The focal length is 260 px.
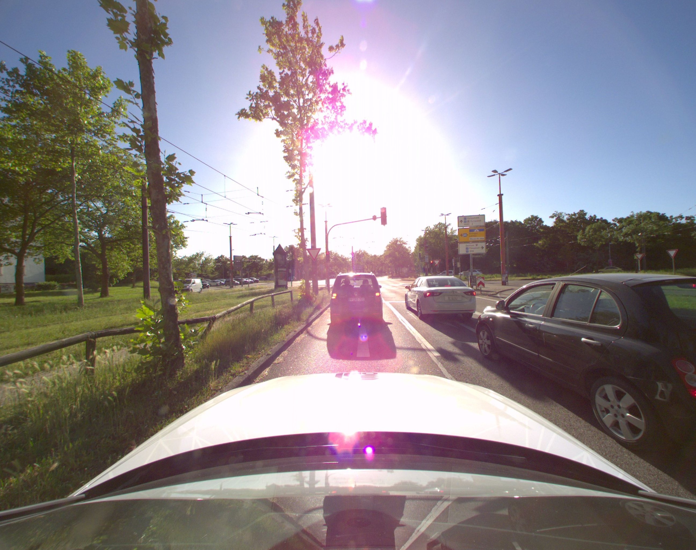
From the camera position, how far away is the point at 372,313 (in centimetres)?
784

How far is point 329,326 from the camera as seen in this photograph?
310 inches

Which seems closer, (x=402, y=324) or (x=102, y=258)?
(x=402, y=324)

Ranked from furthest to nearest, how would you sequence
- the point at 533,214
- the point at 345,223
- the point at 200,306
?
the point at 533,214, the point at 345,223, the point at 200,306

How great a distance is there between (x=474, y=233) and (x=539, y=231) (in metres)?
54.1

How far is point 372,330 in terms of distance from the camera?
24.2 feet

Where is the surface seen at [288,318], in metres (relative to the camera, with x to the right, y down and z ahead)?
(-2.04, 1.40, 8.30)

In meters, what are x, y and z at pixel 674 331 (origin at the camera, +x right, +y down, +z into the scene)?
(2.68, 0.48, 2.17)

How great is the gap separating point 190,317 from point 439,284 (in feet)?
30.5

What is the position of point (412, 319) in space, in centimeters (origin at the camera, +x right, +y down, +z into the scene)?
(196, 152, 865)

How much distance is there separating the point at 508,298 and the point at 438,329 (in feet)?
10.5

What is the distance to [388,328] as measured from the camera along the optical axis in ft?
24.4

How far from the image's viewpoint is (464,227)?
2220 cm

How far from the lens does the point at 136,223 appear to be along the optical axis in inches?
1050

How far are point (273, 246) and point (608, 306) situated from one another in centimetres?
7482

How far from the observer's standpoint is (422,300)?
28.3 ft

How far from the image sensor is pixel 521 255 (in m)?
60.1

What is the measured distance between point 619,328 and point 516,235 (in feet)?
223

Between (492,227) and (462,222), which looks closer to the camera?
(462,222)

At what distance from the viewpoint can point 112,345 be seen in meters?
5.66

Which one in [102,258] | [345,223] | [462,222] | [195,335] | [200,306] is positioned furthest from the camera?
[102,258]

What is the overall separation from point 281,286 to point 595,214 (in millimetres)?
71183
